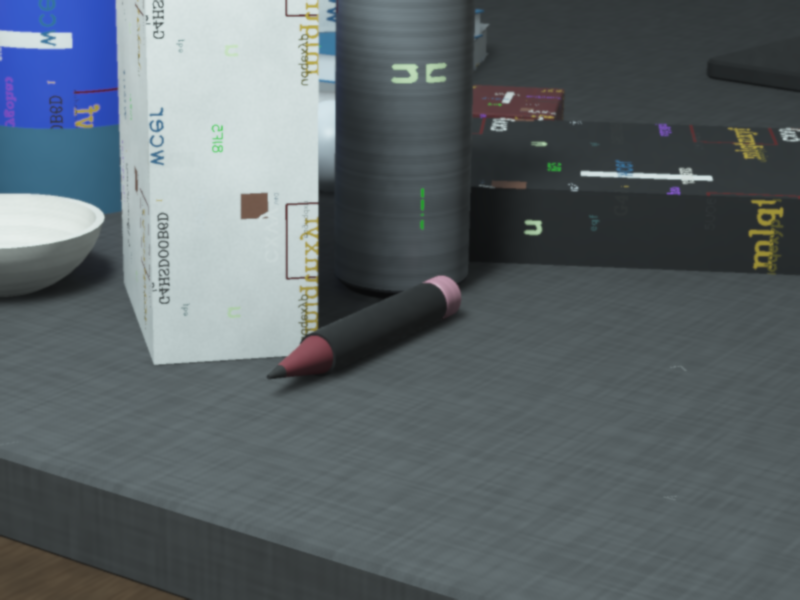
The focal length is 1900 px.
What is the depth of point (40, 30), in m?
0.818
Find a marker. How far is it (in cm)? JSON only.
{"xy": [371, 329], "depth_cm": 66.3}
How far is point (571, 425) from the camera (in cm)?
61.1
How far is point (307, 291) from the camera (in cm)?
66.3
